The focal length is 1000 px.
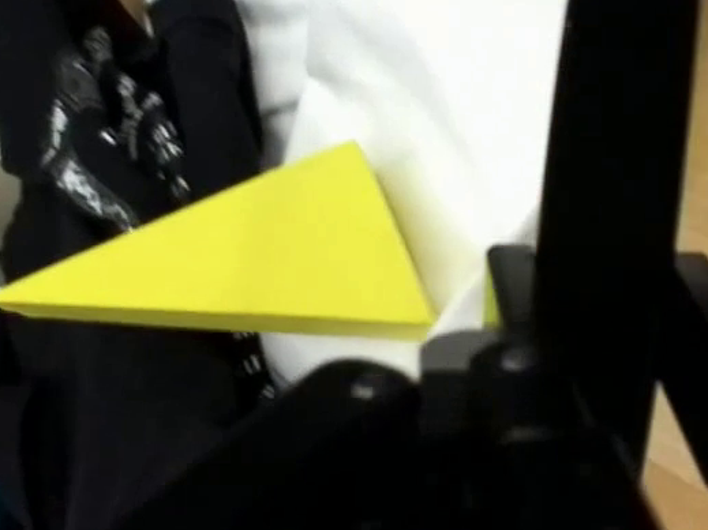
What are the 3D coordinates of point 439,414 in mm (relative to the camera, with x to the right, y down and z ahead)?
(11, 18, 123)

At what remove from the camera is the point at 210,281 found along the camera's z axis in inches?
14.24

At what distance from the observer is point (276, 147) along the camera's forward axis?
453mm

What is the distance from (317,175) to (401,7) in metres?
0.071

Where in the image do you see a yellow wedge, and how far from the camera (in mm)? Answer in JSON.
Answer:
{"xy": [262, 260], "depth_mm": 361}

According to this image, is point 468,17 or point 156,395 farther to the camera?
point 156,395

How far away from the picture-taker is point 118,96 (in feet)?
1.473

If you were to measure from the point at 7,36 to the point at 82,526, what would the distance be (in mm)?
223

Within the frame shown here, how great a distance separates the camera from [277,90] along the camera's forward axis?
0.445 metres

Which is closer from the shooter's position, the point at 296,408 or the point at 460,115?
the point at 296,408

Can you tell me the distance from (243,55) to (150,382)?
14.5 cm

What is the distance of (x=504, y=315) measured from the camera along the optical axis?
0.476ft

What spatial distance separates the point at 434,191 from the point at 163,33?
5.88 inches

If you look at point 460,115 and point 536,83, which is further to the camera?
point 460,115

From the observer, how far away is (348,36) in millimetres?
399

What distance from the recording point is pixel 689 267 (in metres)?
0.156

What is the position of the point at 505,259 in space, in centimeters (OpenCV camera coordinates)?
(2.5, -0.1, 16.2)

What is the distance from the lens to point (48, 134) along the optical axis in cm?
44.5
